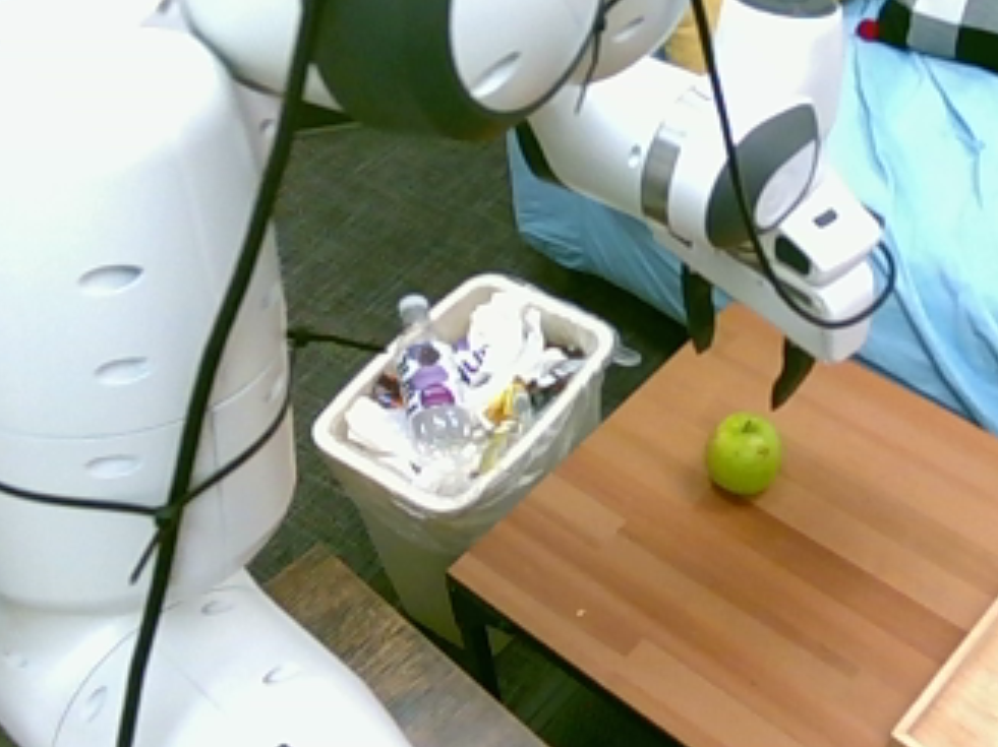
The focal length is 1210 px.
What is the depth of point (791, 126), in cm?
73.7
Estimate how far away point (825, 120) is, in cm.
79.5
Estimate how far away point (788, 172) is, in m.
0.74
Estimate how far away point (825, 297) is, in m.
0.84
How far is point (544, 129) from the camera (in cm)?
75.8
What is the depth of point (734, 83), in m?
0.73
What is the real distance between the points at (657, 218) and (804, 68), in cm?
12.9
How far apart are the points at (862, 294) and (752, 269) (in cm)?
9.1
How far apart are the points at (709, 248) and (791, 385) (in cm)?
12.8
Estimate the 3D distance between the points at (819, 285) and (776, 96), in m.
0.15
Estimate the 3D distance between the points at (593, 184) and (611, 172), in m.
0.02
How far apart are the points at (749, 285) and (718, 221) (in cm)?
19.1
